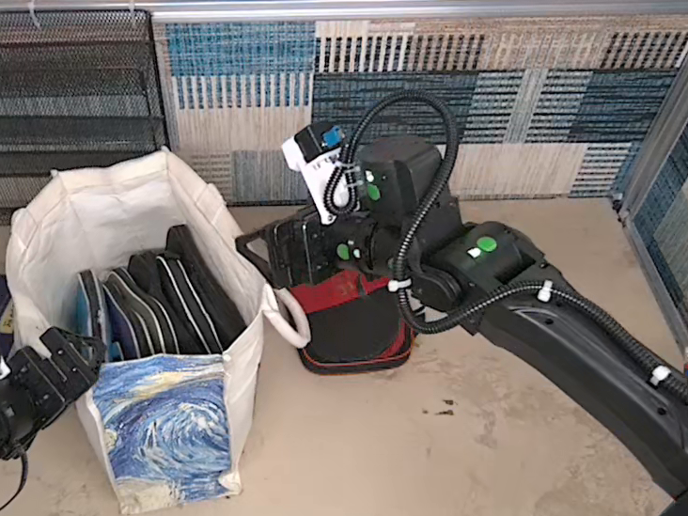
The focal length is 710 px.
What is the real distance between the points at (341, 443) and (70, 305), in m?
0.41
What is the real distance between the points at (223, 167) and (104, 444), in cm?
57.8
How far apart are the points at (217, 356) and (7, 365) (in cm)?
19.5
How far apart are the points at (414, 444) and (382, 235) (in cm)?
41.7
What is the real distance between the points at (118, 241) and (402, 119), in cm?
49.6
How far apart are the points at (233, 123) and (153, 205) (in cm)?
26.6
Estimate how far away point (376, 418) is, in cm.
98.5
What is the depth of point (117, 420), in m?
0.77
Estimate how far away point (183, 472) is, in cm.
86.2
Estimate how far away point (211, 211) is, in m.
0.85
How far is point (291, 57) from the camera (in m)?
1.05
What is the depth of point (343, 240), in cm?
66.2
